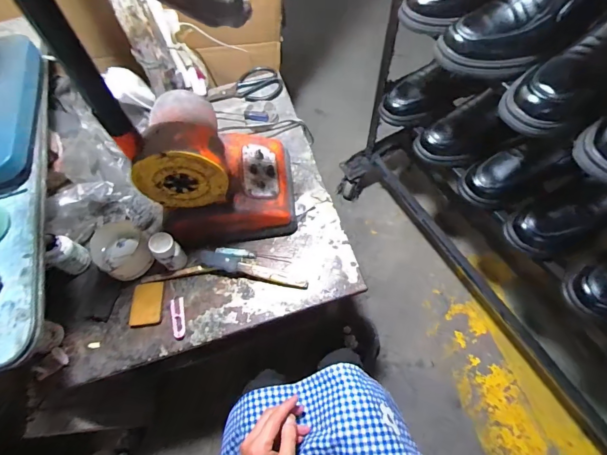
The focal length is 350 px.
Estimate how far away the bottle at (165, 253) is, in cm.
60.7
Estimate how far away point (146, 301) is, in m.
0.601
